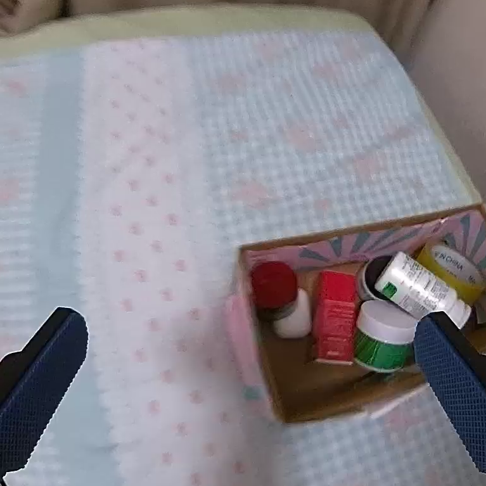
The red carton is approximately 0.046 m in width.
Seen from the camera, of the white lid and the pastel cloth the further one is the pastel cloth.
